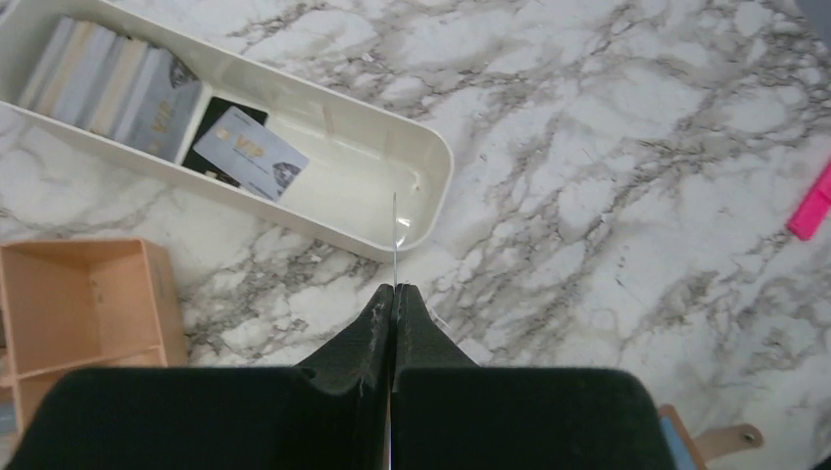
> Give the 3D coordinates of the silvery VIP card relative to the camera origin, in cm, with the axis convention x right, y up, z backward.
(-14.4, 7.2, -37.8)
